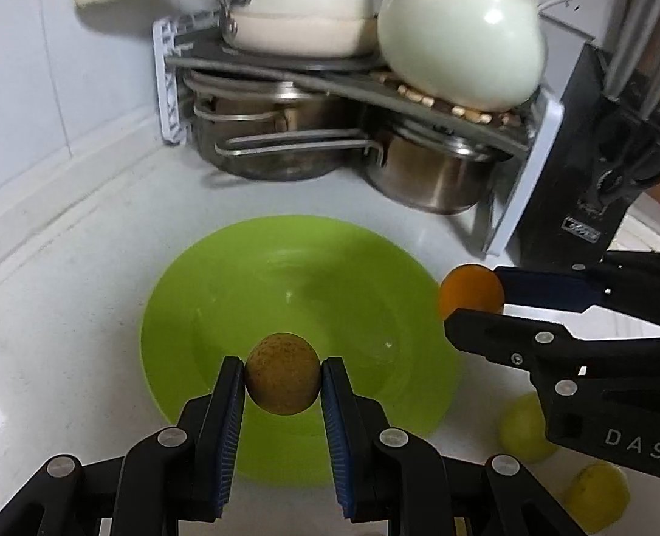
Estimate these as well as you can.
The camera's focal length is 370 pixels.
1. quick q: the point at (405, 342) under 370 millimetres from the cam?
yes
2. Check whether the pale ceramic pot at (463, 37) lies at a greater depth than the brown speckled round fruit at (282, 374).
yes
3. Of the point at (304, 358) and the rack at (347, 73), which lies nearer to the camera? Reply in plain English.
The point at (304, 358) is the nearer one.
